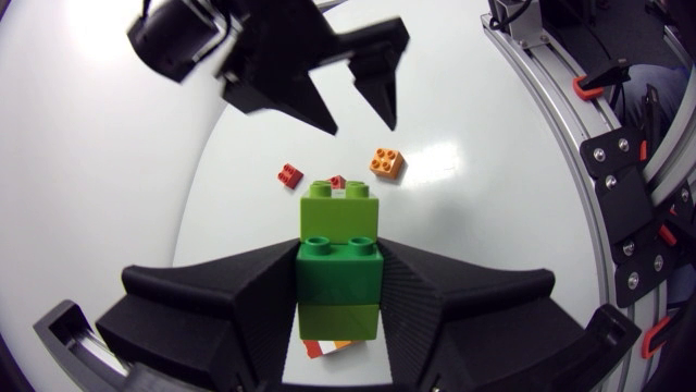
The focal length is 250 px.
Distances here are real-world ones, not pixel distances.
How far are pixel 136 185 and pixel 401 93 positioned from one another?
0.728 meters

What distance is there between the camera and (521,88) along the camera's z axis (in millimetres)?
243

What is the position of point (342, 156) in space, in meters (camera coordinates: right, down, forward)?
(0.009, -0.031, 0.372)

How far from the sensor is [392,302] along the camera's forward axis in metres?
0.068

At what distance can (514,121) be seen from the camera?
0.235 metres

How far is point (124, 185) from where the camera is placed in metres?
0.511

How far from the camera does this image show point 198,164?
0.770 metres

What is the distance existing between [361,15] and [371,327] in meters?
0.713

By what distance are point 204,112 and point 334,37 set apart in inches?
33.72

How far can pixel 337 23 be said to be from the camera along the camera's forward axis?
63.7 centimetres

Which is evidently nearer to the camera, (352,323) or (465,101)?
(352,323)

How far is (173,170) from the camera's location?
0.676 meters

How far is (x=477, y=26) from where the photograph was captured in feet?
1.085

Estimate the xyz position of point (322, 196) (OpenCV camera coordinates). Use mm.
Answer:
(-6, 8, 98)

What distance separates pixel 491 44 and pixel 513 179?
0.242m

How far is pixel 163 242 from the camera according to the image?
586mm

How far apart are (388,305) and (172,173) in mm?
810

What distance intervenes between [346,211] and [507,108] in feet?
0.915

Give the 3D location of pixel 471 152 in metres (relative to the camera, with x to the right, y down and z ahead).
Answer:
(0.157, -0.028, 0.256)

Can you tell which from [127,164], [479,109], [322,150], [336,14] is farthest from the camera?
[336,14]

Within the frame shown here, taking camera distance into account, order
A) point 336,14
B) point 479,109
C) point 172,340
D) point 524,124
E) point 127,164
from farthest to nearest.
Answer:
point 336,14 → point 127,164 → point 479,109 → point 524,124 → point 172,340

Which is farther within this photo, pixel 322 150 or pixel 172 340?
pixel 322 150

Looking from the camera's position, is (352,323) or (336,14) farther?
(336,14)
